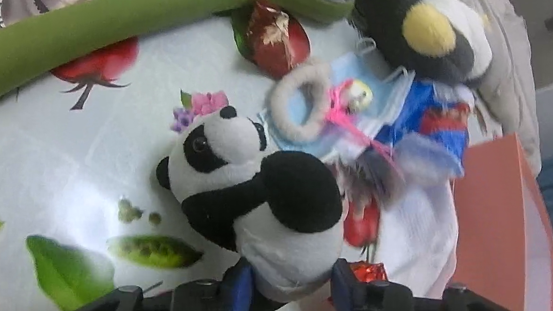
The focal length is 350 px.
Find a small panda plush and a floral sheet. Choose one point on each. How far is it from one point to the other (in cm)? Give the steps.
Small panda plush: at (272, 209), depth ≈ 14.1 cm
Floral sheet: at (44, 209), depth ≈ 14.0 cm
Offset in the image plane ≈ 11.3 cm
Depth offset = 14.1 − 14.0 = 0.1 cm
Distance = √(offset in the image plane² + depth offset²) = √(11.3² + 0.1²) = 11.3 cm
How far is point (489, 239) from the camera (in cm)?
31.8
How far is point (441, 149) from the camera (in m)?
0.276
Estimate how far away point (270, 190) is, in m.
0.139
